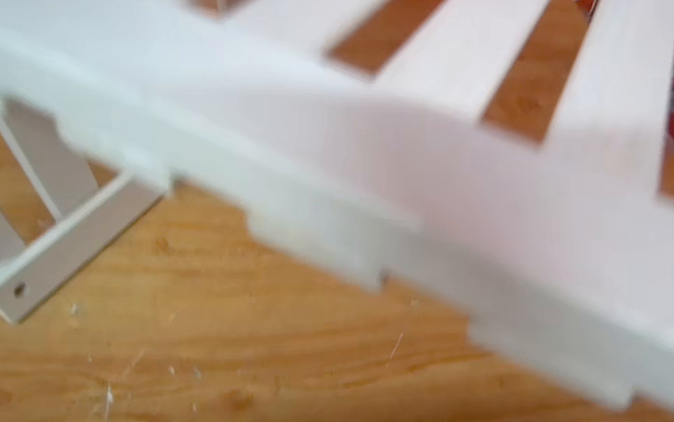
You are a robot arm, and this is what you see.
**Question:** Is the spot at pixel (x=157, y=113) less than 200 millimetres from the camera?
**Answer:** Yes.

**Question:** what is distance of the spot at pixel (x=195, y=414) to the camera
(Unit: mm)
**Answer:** The depth is 178 millimetres.

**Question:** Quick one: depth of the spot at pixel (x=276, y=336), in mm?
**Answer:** I'd estimate 199 millimetres.

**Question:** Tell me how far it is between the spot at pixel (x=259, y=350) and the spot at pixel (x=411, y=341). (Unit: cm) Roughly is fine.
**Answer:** Around 6 centimetres.

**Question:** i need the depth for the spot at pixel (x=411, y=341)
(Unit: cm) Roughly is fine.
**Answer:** Close to 20 centimetres.

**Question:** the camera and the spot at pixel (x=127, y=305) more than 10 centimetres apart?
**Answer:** Yes.

